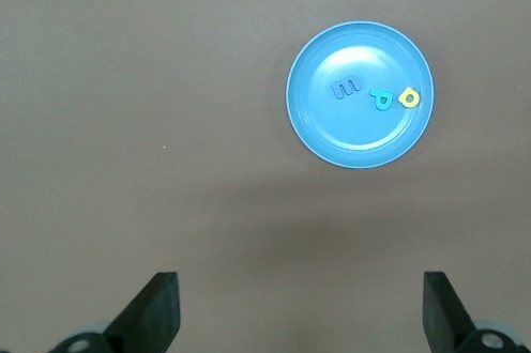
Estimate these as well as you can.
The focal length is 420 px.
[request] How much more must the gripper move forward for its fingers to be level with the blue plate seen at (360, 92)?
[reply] 16.4 in
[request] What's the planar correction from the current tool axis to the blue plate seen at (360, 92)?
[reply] 2.1 in right, 2.8 in up
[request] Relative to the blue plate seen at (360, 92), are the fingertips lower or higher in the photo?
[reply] Lower
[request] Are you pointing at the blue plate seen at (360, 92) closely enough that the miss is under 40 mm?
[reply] Nope
